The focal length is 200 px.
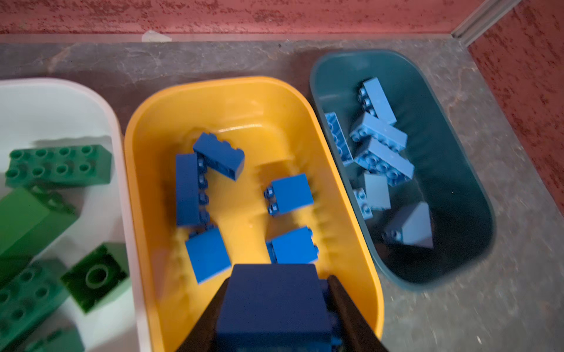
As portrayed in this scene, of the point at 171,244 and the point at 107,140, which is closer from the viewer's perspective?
the point at 171,244

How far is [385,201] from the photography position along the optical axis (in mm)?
242

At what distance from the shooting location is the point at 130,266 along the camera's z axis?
13.0 centimetres

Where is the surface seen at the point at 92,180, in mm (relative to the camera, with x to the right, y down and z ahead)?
(-170, 5, 180)

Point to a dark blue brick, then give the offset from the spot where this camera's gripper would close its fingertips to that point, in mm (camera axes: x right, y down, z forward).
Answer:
[274, 311], offset (-1, -5, -23)

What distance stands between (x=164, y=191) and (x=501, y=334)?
426mm

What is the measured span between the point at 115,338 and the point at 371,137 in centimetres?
31.8

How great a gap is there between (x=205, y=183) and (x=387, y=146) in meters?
0.224

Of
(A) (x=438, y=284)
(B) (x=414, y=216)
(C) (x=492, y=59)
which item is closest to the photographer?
(A) (x=438, y=284)

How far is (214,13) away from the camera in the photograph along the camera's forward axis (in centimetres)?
27.7

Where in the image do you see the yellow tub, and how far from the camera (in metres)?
[213,83], 0.182 metres

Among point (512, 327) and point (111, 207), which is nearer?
point (111, 207)

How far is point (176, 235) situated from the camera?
0.185m

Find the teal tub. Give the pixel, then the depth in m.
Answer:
[457, 213], 0.240 m

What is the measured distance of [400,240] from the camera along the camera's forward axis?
21.7 cm

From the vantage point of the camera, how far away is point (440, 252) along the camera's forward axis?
8.80 inches

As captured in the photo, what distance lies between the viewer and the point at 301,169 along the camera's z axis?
234 mm

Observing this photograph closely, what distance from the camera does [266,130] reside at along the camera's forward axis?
0.813 ft

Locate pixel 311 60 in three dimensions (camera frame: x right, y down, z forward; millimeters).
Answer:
(49, -165, 306)

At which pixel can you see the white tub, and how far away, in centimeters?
(61, 100), 15.8 centimeters

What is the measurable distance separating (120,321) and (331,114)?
0.287 meters
